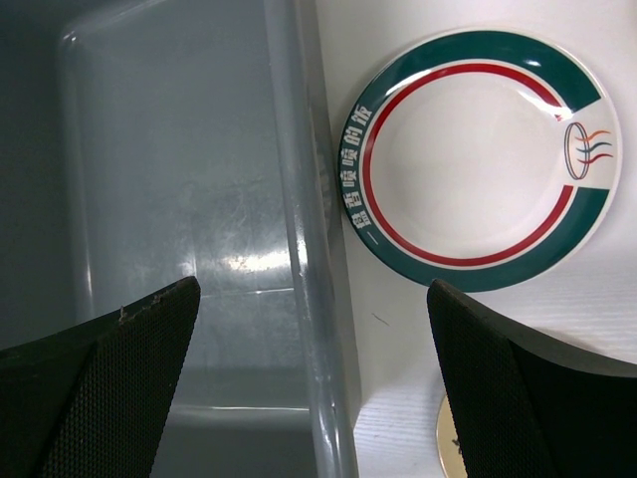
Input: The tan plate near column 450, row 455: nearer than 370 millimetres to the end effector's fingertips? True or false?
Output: True
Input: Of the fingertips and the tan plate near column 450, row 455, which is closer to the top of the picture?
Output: The fingertips
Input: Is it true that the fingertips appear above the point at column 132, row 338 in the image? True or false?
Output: True
